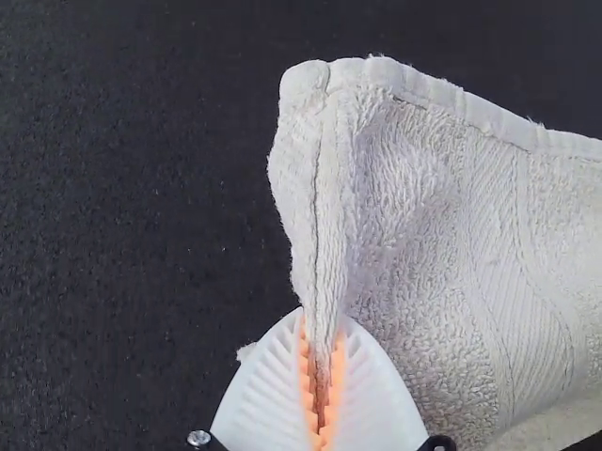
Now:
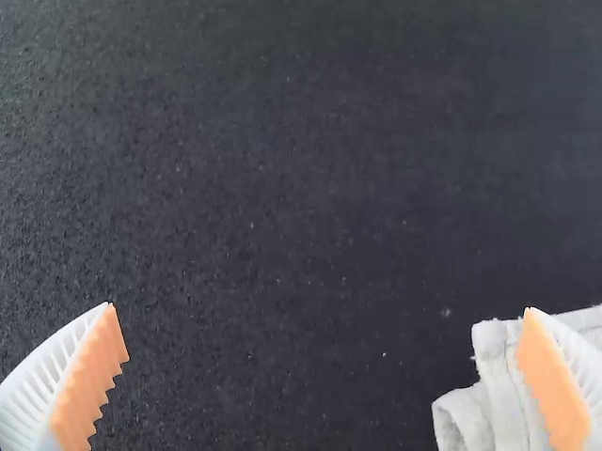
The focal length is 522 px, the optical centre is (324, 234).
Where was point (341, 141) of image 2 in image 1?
[252, 84]
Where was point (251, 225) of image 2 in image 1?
[156, 191]
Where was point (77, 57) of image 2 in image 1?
out of view
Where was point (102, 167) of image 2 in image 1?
[11, 151]
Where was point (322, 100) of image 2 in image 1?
[230, 41]
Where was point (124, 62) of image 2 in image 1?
[29, 35]
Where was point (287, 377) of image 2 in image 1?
[207, 358]
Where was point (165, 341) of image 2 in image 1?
[81, 330]
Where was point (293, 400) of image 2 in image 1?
[215, 383]
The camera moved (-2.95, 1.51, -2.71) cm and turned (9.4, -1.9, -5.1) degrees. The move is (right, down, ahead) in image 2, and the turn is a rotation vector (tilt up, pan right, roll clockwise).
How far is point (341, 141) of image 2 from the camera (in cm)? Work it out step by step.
Same point in image 1: (252, 84)
Lens distortion: too large to triangulate
Depth ≈ 26.3 cm
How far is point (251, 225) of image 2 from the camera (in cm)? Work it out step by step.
Same point in image 1: (156, 191)
Lens distortion: too large to triangulate
Depth ≈ 23.8 cm
